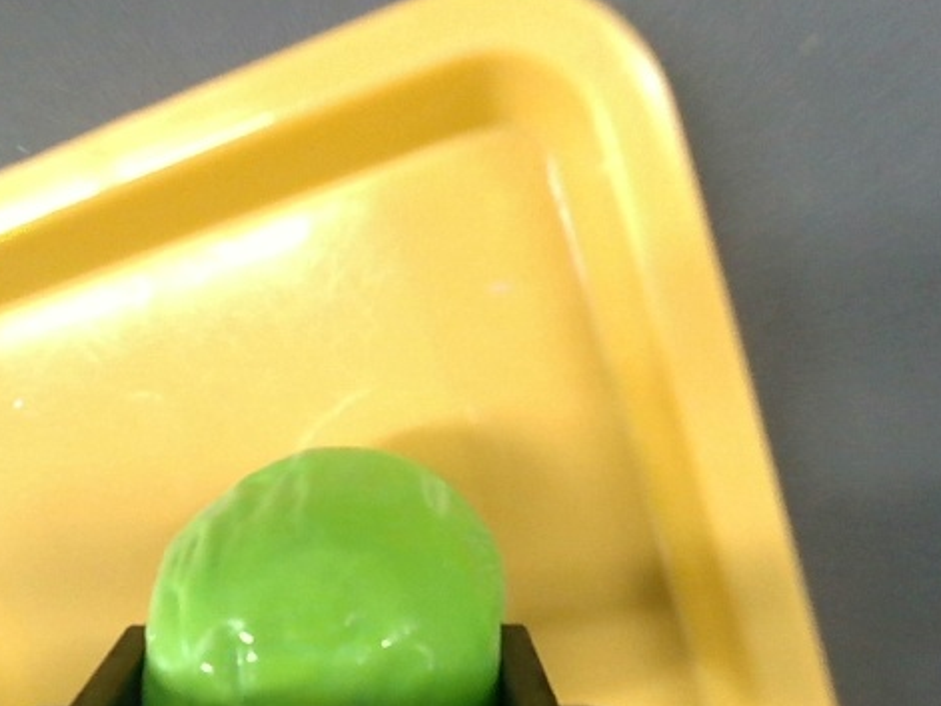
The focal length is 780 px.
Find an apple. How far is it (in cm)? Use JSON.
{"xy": [322, 645], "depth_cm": 12.1}
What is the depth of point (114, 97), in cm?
19.8
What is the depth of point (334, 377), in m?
0.20
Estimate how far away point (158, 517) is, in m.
0.21
